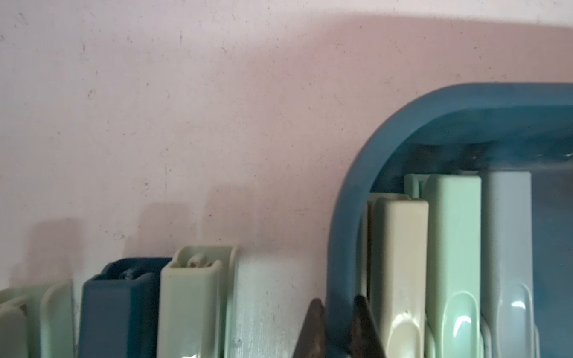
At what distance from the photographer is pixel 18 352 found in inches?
4.89

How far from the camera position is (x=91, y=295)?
0.119 meters

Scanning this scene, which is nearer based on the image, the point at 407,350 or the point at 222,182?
the point at 407,350

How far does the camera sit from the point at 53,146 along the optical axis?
14.7 cm

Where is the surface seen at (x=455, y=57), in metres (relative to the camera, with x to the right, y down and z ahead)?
(0.098, -0.066, 0.150)

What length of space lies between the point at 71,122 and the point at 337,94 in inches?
5.01

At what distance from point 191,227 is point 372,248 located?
0.087m

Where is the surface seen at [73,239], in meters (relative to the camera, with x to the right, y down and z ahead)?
(-0.095, 0.025, 0.148)

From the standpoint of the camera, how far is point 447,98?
0.085 meters

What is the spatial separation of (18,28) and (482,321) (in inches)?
9.78

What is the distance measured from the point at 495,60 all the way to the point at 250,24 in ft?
0.469

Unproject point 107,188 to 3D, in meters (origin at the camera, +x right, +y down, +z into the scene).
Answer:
(-0.082, 0.003, 0.148)

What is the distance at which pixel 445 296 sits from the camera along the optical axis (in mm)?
118

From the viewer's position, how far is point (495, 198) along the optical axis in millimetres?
122

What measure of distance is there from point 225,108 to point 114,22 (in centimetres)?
6.5

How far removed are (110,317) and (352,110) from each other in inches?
5.20

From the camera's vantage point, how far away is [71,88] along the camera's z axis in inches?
5.79

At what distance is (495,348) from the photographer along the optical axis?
0.402 feet

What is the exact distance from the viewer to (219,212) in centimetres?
14.9

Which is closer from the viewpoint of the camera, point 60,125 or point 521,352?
point 521,352
